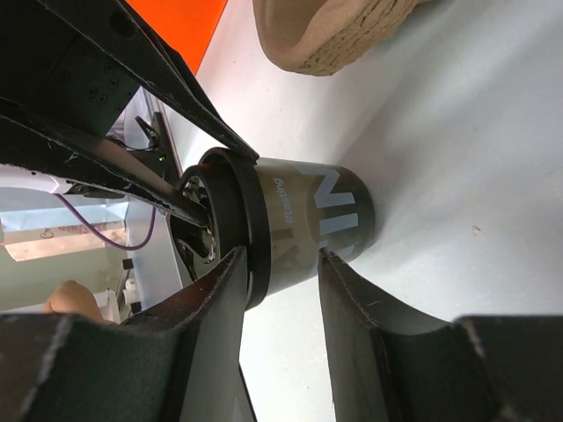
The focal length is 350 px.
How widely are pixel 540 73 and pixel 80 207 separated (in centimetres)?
93.4

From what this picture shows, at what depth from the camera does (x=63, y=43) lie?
0.465 feet

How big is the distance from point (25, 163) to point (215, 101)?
290mm

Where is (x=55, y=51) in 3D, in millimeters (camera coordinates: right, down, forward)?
(-95, -67, 141)

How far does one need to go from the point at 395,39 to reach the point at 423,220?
103 mm

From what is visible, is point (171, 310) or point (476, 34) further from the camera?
point (476, 34)

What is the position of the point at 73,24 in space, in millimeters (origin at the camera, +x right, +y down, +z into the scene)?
(-74, -66, 119)

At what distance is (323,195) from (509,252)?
0.296ft

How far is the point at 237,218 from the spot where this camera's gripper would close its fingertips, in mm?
25

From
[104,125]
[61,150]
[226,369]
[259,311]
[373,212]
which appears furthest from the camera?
[259,311]

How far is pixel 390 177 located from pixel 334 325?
4.99 inches

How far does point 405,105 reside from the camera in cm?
19.1

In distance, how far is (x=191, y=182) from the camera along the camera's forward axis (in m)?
0.18

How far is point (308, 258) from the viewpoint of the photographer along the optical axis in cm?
17.3

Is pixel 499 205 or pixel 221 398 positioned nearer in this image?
pixel 221 398

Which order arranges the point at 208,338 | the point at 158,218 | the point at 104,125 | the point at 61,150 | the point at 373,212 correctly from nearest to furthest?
the point at 208,338, the point at 61,150, the point at 104,125, the point at 373,212, the point at 158,218

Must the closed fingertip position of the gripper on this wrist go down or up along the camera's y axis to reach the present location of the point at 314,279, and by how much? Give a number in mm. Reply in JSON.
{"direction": "down", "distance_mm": 36}

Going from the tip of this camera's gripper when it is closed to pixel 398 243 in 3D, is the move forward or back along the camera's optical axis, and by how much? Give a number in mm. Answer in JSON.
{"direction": "forward", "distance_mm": 54}

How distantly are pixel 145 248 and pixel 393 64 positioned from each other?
0.71 meters

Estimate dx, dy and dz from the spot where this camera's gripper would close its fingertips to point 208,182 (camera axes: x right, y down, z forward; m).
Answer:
(-0.034, -0.031, 0.009)

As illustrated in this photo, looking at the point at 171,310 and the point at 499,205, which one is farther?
the point at 499,205

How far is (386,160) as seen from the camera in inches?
8.06

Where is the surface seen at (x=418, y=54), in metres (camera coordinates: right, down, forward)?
(0.071, -0.084, 0.181)

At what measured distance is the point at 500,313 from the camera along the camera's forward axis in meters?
0.16

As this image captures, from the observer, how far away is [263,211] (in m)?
0.15

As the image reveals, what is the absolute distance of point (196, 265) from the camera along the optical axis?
0.18 m

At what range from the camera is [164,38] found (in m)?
0.37
